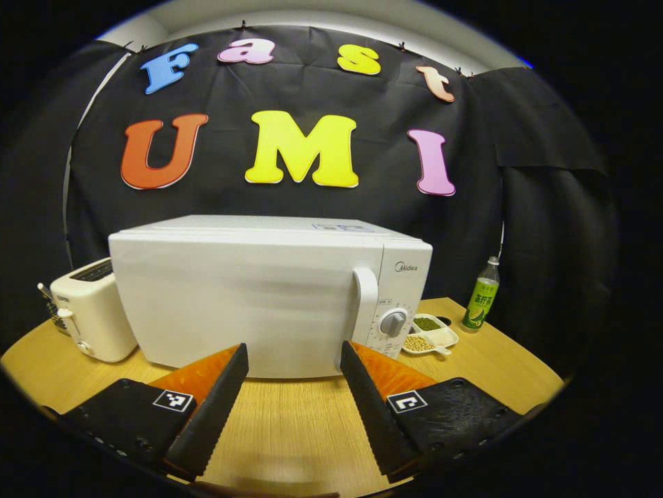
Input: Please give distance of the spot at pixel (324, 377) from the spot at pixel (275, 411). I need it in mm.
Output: 101 millimeters.
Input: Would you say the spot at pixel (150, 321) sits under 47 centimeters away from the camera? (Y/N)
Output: Y.
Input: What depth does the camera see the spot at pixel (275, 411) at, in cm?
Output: 19.6 centimeters.
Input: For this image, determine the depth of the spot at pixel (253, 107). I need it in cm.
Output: 53.3 centimeters.
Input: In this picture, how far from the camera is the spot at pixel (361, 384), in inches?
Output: 3.7 inches.
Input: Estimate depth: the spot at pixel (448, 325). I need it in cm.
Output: 45.1 centimeters.
